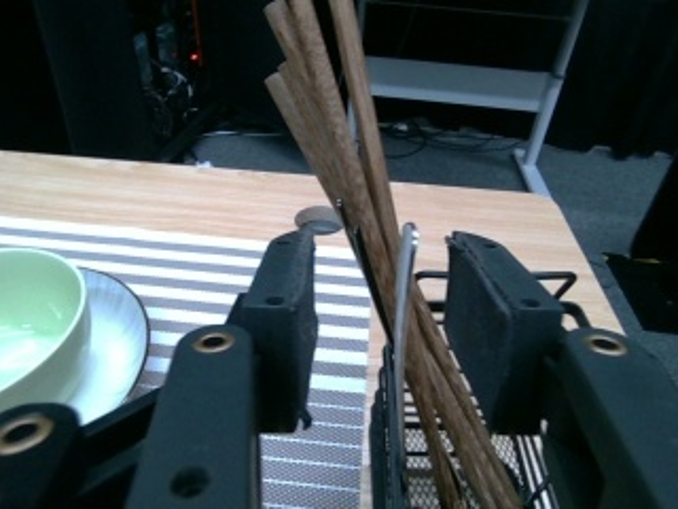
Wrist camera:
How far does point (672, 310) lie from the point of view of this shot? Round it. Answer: 1.3m
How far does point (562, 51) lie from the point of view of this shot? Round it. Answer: 1.6m
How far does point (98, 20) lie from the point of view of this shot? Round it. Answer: 1.3m
